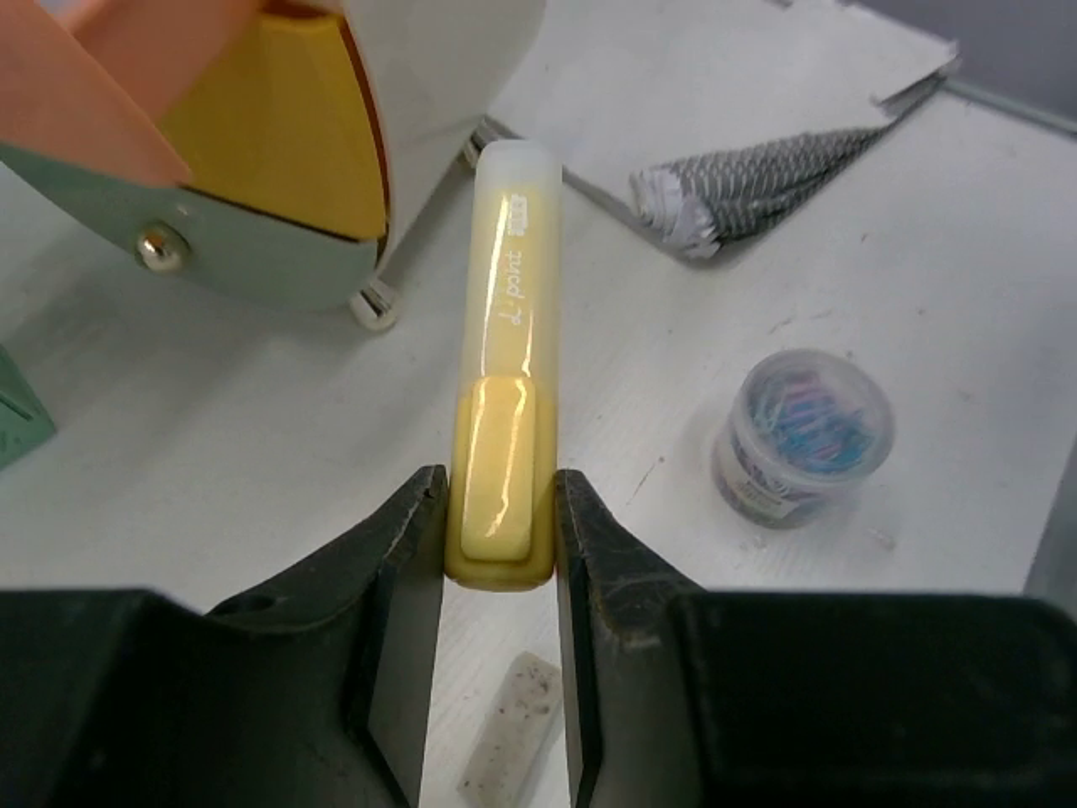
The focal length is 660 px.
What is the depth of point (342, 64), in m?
0.186
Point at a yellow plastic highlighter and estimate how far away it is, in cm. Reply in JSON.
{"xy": [498, 539], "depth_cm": 13.0}
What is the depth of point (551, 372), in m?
0.151
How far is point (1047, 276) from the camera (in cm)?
35.3
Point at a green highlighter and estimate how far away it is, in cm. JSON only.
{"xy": [27, 428], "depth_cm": 30.0}
